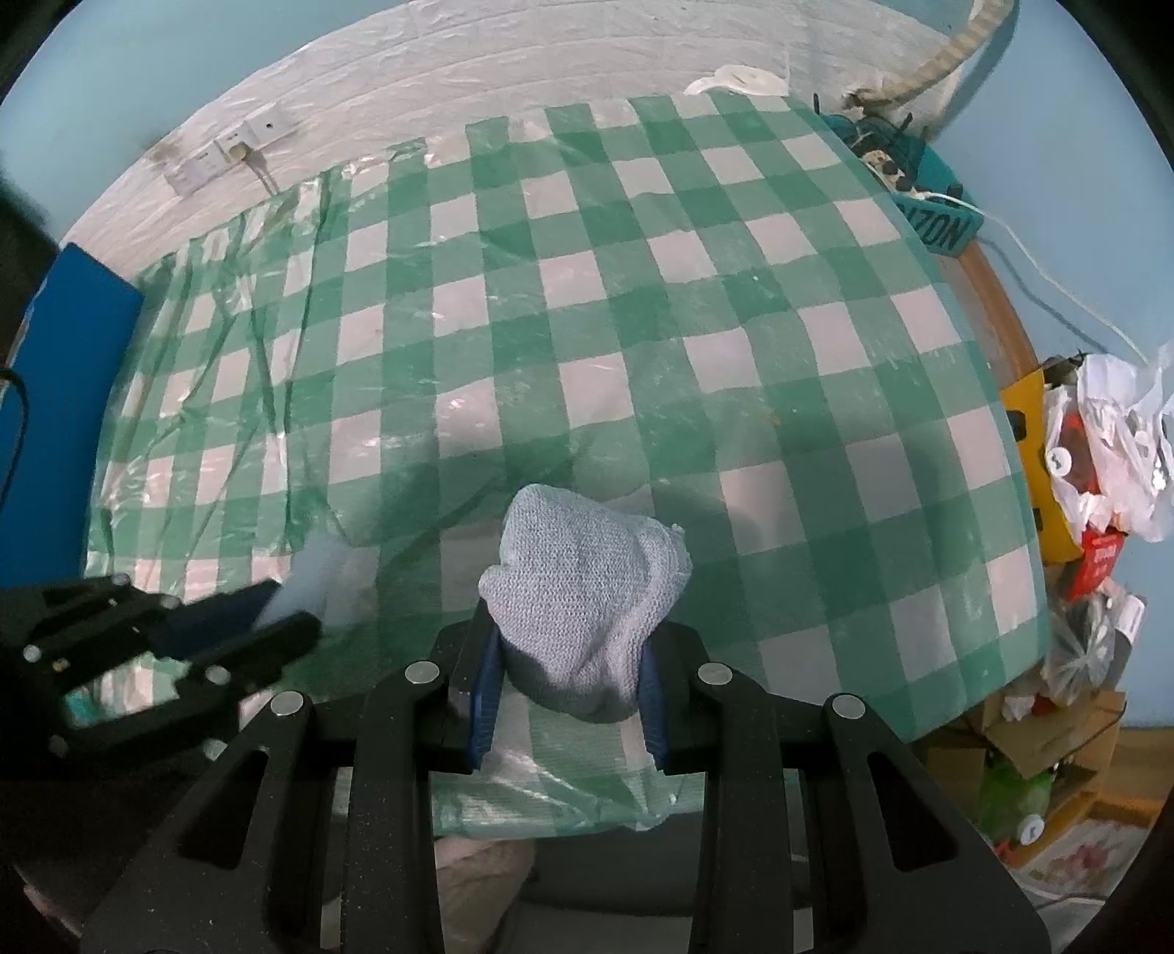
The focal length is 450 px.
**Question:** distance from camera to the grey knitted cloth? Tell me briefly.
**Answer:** Somewhere near 95 millimetres.

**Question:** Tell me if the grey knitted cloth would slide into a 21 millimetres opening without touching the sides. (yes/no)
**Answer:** no

